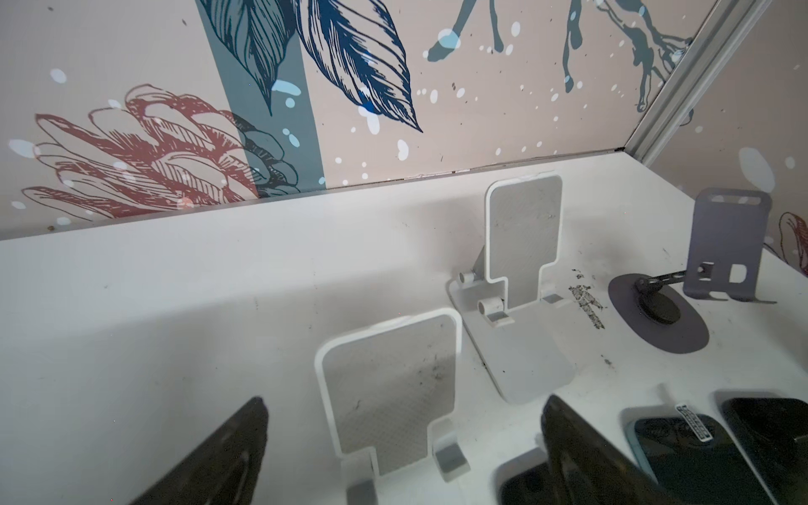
Query: If someone dragged the white stand at (389, 394) to the grey stand at (726, 244), would that drag bring the object closer to the camera or farther from it?
Options: farther | closer
Result: farther
Query: Which vertical direction in the frame gets the white stand at (389, 394) over to the grey stand at (726, 244)?
Options: up | down
Result: up
Query: To reach the grey stand at (726, 244), which way would the white stand at (389, 394) need to slide across the image, right or left?
Options: right | left
Result: right
